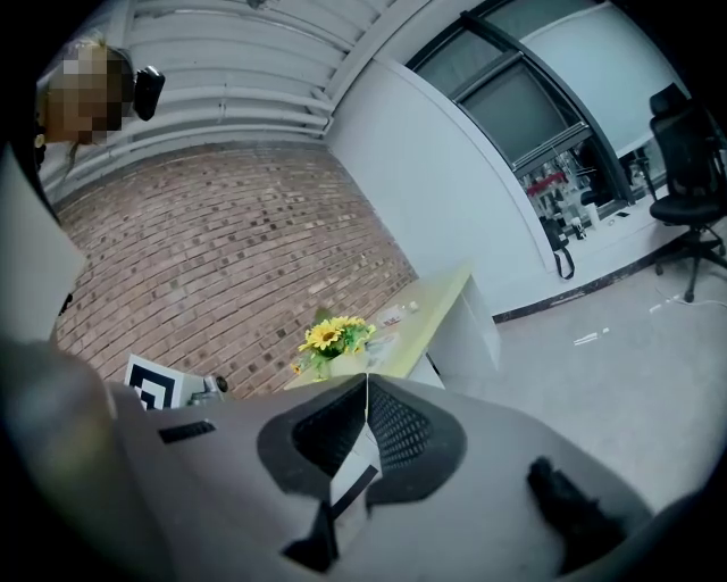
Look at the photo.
Question: How far apart, point to point, are the surface at x=403, y=134 and the surface at x=390, y=233?
Answer: 3.0 feet

Question: Straight-line distance, the surface at x=320, y=362 to the surface at x=324, y=329?
Answer: 0.3 feet

Question: Tell me the distance from the camera to the surface at x=403, y=134.
Answer: 3.7 feet

Question: am i right that the surface at x=395, y=155 is further from camera than the surface at x=324, y=329
Answer: yep

Question: Between the surface at x=408, y=160 and the surface at x=390, y=233, how much farther out is the latter?
Answer: 1.4 feet

Question: whether the surface at x=320, y=362 is farther from the viewer than the surface at x=391, y=179
Answer: nope

